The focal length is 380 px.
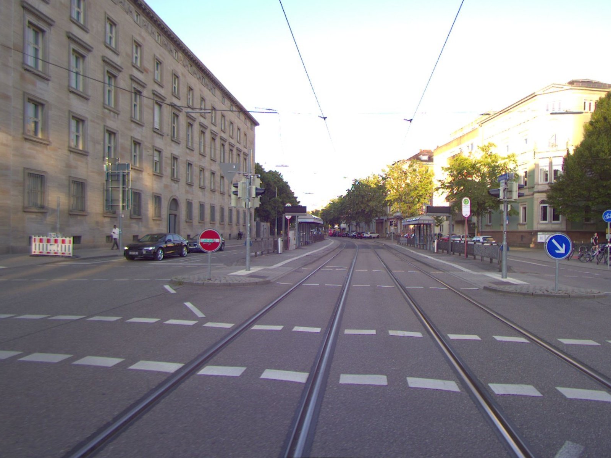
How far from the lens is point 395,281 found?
455 inches

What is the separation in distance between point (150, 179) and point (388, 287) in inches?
1223

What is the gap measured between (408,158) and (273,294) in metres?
72.7

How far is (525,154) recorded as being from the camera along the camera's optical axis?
1607 inches

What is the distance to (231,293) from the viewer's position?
8.94m

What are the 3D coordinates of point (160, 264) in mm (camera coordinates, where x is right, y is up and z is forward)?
(-6327, -1495, 16824)

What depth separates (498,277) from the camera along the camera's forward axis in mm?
12033

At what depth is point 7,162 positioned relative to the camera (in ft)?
71.3

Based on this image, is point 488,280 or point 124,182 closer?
point 488,280

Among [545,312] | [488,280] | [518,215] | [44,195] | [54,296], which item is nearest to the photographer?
[545,312]

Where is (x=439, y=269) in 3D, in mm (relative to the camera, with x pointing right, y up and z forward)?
(5433, -1585, 14958)

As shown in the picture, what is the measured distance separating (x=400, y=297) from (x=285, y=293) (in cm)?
272

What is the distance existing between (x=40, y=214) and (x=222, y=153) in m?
31.7

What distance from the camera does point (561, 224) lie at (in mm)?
36526

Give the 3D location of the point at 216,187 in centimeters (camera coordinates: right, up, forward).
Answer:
(-1194, 532, 5152)

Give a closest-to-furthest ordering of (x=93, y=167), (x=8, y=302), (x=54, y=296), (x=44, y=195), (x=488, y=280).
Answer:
(x=8, y=302), (x=54, y=296), (x=488, y=280), (x=44, y=195), (x=93, y=167)

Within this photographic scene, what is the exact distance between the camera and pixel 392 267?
15.9m

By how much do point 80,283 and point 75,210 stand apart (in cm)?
1850

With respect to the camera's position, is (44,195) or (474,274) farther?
(44,195)

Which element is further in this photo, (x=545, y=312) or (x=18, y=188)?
(x=18, y=188)

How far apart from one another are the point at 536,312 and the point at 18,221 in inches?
1020

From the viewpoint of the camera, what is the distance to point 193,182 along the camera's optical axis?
44.7m

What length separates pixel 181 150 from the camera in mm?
41608
